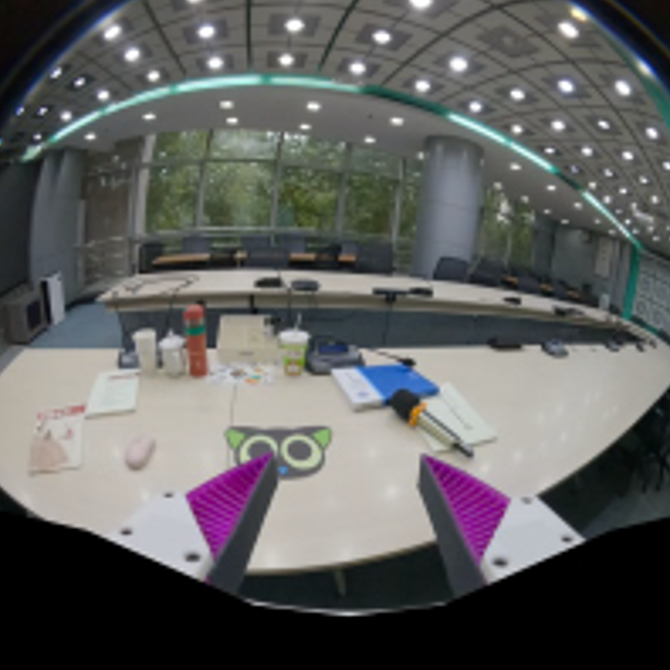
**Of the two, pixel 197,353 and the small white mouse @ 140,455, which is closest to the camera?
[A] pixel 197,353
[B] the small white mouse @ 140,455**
[B]

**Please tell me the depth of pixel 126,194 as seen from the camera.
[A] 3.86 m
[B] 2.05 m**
[A]

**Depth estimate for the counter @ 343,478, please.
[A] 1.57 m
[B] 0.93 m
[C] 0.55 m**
[C]

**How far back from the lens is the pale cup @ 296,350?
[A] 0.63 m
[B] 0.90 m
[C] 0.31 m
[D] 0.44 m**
[B]

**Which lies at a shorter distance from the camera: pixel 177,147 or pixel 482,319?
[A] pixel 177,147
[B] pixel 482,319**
[B]

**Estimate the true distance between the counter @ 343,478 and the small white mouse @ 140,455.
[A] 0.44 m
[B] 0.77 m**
[A]

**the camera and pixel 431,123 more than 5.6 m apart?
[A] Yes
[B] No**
[B]

